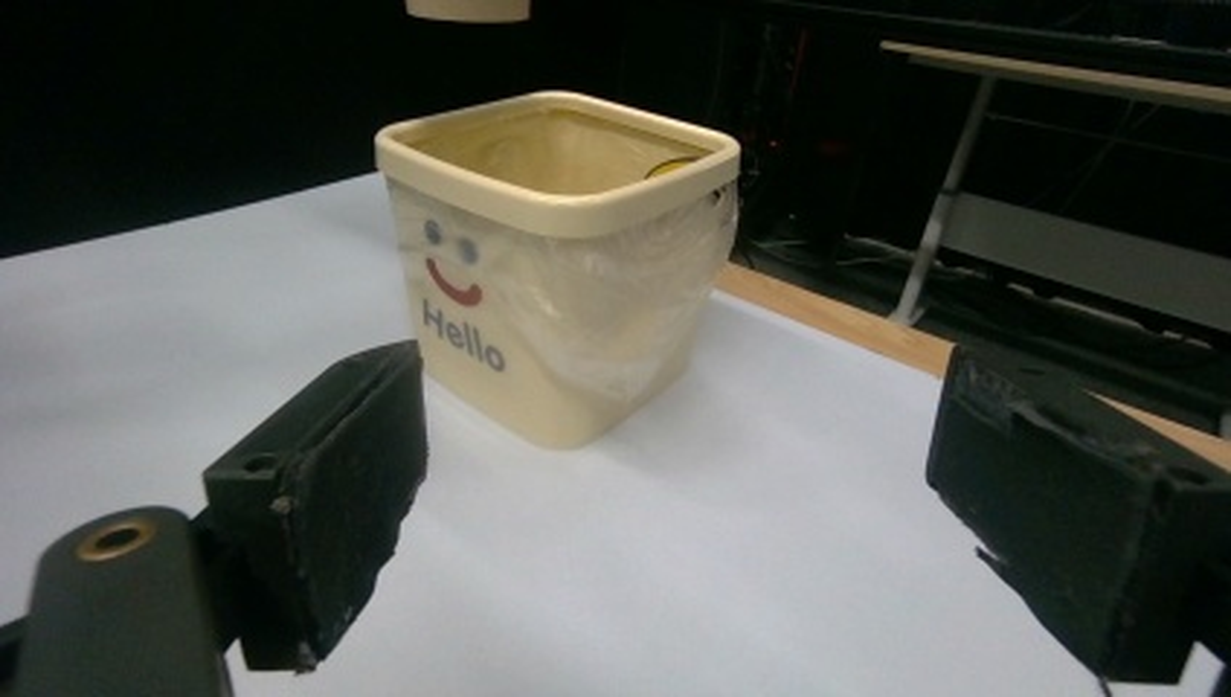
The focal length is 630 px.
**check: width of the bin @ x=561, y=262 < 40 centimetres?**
yes

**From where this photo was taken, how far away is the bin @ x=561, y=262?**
It's roughly 28.4 centimetres from the lens.

